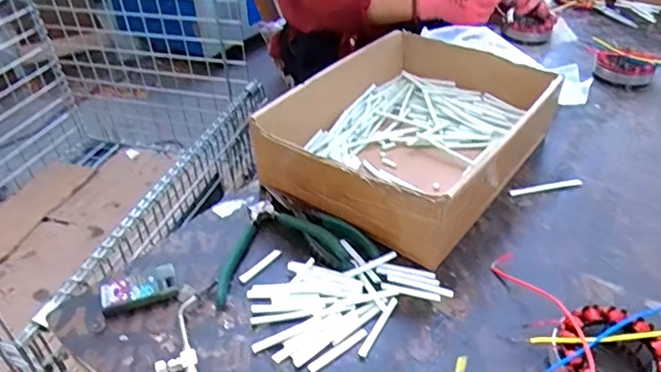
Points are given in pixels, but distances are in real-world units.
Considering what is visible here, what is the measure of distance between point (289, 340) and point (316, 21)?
0.81 metres

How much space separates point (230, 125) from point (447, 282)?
777 mm

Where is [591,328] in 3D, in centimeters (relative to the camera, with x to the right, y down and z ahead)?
(20.7, 11.3, 41.4)

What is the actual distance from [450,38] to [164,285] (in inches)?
20.36

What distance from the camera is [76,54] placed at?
4.744ft

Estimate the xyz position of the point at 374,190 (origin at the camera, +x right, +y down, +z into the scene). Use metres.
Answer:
(0.041, 0.004, 0.490)

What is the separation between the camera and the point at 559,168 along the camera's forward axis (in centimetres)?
63.2

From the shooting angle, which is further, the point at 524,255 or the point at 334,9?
the point at 334,9

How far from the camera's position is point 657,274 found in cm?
50.0

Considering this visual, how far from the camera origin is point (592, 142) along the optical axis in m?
0.68

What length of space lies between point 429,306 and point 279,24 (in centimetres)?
89.0

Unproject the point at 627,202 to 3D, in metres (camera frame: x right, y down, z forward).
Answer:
(0.332, 0.018, 0.583)

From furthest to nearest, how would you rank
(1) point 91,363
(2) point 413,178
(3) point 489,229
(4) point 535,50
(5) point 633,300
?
(4) point 535,50 > (2) point 413,178 > (3) point 489,229 > (5) point 633,300 > (1) point 91,363

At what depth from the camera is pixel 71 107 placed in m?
1.61

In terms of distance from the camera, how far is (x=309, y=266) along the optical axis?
0.49 meters

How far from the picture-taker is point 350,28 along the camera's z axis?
1120mm

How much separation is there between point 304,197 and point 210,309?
0.534ft

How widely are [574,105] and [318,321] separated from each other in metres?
0.51

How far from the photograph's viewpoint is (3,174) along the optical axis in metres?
1.54

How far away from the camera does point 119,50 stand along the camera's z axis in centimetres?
135.3

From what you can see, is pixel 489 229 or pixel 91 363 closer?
pixel 91 363

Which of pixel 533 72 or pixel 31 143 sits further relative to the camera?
pixel 31 143

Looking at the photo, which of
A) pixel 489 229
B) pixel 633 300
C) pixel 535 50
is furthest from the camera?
pixel 535 50
